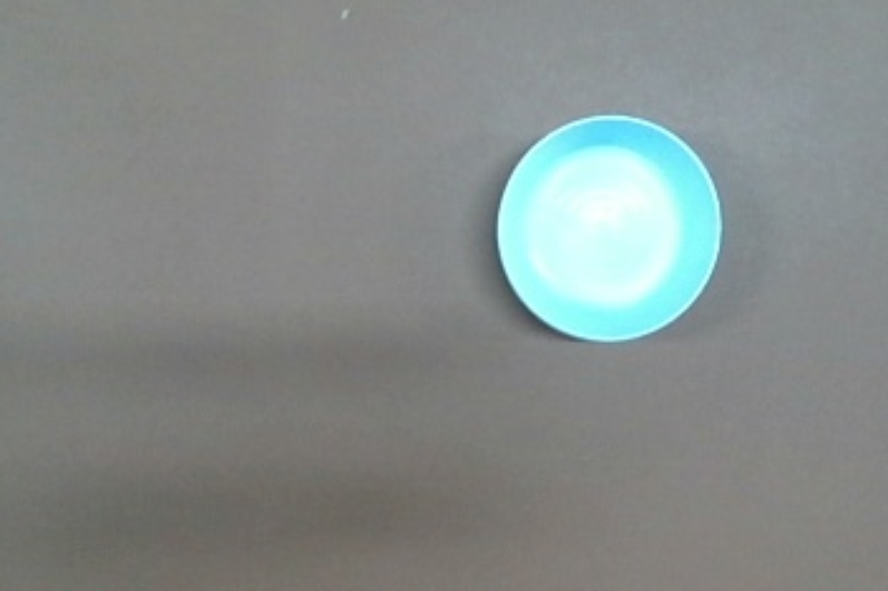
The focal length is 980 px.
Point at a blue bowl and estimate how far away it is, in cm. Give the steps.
Location: (610, 227)
Edge pixels: (608, 116), (608, 343)
Span in pixels = 343 - 116 = 227 px
Real span ≈ 12.5 cm
Distance = focal length * real span / span in pixels = 980 * 12.5 / 227 = 54.0 cm
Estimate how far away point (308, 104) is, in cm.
55.1
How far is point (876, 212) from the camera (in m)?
0.56
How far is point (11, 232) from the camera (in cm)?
56.4
